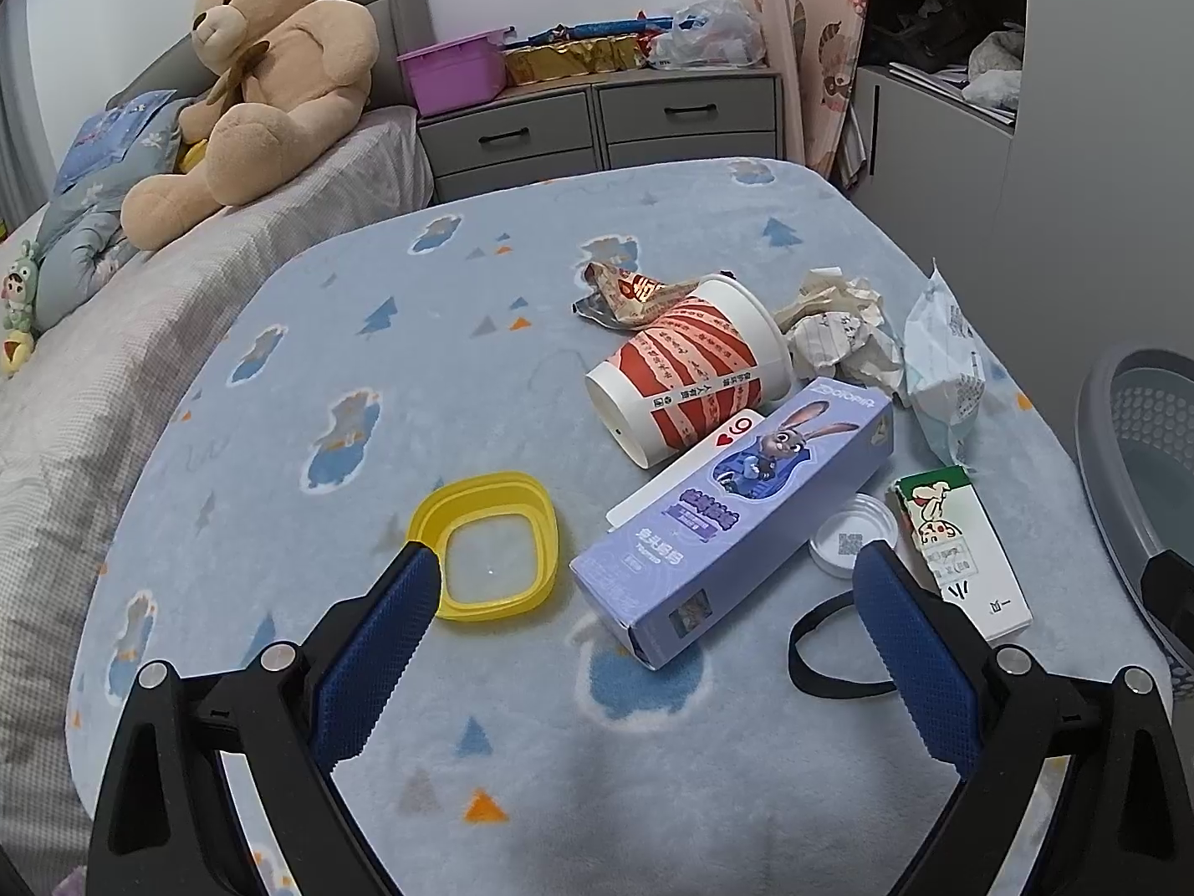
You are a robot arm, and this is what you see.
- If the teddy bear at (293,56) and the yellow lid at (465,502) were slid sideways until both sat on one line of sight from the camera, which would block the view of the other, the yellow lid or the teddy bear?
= the yellow lid
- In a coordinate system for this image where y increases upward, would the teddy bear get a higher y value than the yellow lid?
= yes
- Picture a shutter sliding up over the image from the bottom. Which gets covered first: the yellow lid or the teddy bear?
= the yellow lid
